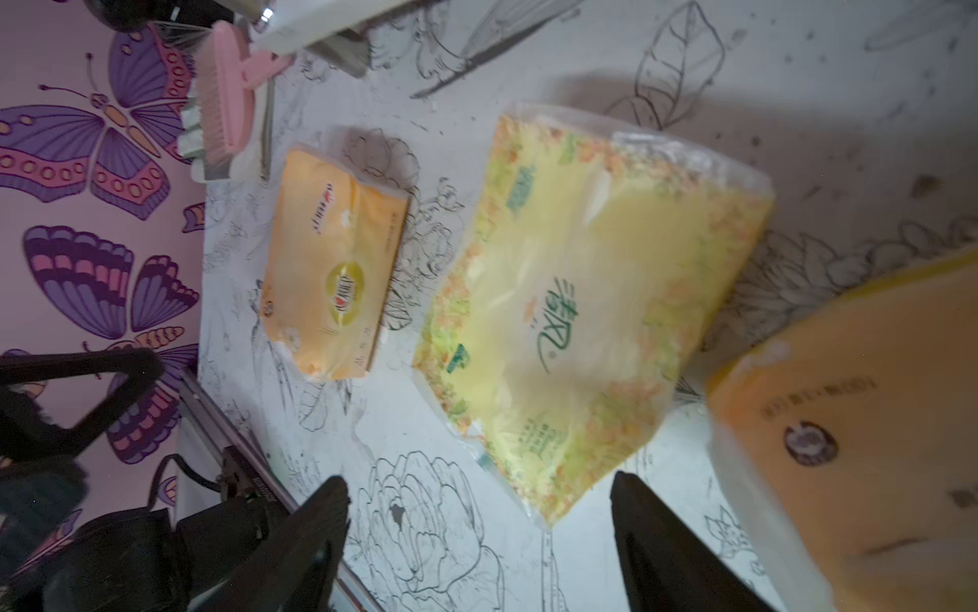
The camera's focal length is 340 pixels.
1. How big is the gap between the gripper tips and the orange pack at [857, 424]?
9.2 cm.
